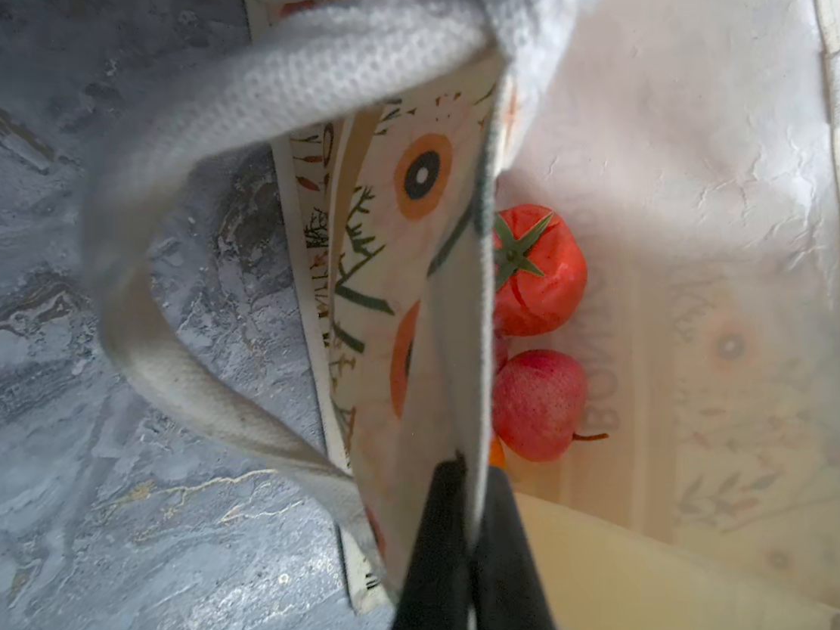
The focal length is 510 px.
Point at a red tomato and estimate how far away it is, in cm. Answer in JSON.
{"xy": [538, 255], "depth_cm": 28.3}
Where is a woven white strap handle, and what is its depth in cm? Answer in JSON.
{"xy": [508, 9], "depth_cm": 6.8}
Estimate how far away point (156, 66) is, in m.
0.281
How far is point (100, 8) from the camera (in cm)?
26.8
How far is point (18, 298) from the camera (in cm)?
24.1
